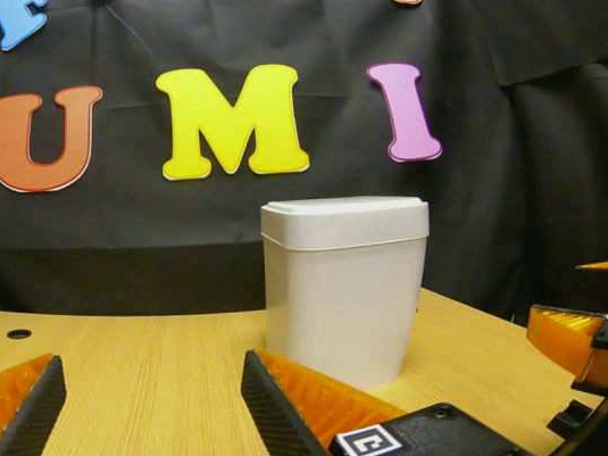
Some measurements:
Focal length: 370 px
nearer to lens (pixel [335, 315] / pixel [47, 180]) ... Pixel [335, 315]
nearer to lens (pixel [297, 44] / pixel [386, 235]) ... Pixel [386, 235]
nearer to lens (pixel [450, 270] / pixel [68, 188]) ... Pixel [68, 188]
